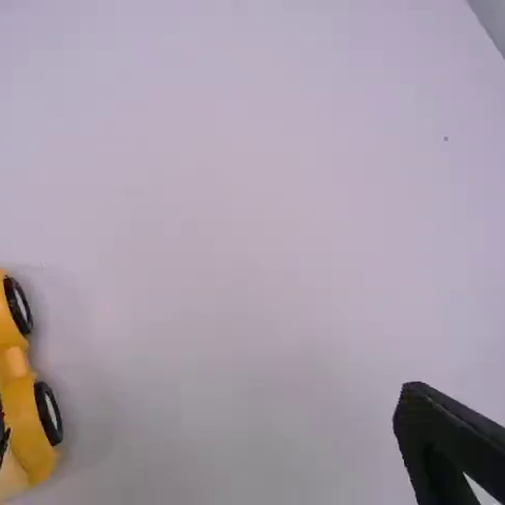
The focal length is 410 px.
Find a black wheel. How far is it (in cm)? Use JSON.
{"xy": [46, 404], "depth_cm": 16.5}
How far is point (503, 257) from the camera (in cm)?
24.9
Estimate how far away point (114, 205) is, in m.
0.22
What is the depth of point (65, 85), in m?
0.24
